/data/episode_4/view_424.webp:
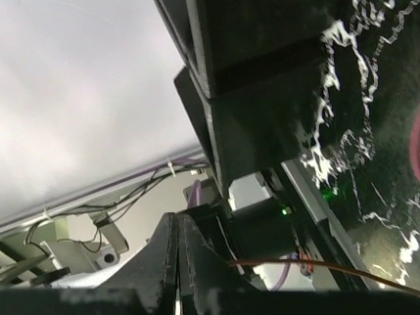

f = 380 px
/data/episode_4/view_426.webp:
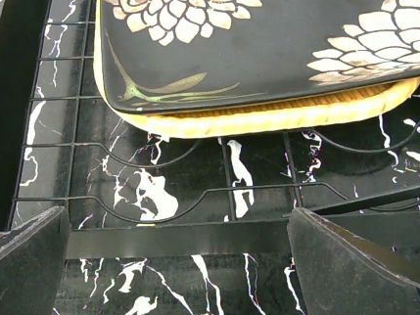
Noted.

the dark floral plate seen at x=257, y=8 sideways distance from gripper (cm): right 5
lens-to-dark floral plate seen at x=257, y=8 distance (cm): 25
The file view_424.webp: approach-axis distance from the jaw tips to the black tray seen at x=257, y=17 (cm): 9
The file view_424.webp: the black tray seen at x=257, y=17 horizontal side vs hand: right
